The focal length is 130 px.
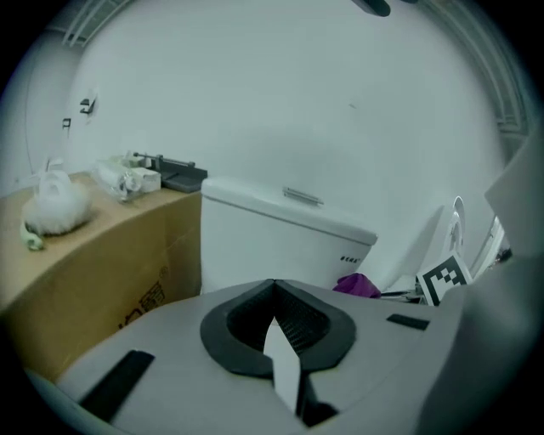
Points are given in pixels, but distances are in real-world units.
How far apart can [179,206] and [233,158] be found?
8.79 inches

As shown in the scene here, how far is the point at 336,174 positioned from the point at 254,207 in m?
0.32

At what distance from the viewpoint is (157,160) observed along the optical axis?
0.31 m

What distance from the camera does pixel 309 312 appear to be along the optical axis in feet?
0.21

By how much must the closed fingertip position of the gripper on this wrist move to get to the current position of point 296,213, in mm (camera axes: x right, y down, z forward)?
(32, -58, 99)

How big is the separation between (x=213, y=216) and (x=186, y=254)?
266 millimetres

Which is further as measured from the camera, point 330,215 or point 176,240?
point 176,240

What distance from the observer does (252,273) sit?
264 millimetres

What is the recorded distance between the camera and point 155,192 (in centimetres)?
28.7

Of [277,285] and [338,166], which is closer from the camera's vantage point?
[277,285]

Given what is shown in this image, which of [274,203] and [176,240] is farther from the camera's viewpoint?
[176,240]

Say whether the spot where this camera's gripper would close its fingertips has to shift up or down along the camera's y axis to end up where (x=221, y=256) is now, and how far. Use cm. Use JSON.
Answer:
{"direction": "down", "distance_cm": 3.2}

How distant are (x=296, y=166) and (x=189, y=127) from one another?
403 millimetres

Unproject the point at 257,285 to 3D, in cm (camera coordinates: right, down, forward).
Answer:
(-1.1, 5.5, 9.4)

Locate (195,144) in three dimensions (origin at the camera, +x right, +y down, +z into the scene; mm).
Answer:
(-271, -252, 378)

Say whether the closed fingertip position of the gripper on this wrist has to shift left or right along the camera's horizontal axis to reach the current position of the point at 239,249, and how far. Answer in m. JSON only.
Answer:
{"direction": "left", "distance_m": 0.073}

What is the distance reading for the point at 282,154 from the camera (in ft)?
1.24

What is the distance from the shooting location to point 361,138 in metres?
0.34

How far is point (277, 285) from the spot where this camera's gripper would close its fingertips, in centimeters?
1.5

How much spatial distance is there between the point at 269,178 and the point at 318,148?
0.608ft

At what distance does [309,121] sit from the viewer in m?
0.33

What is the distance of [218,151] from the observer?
38.5 centimetres

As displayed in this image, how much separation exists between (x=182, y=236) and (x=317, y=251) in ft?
1.22

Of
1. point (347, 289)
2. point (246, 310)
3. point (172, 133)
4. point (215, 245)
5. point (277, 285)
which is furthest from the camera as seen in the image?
point (172, 133)

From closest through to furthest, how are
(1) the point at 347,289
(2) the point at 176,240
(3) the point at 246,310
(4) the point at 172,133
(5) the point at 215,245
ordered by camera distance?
(3) the point at 246,310, (1) the point at 347,289, (5) the point at 215,245, (2) the point at 176,240, (4) the point at 172,133

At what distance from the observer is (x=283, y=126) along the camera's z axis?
0.35 m

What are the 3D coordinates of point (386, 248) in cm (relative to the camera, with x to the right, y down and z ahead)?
(50.7, 14.4, 44.9)
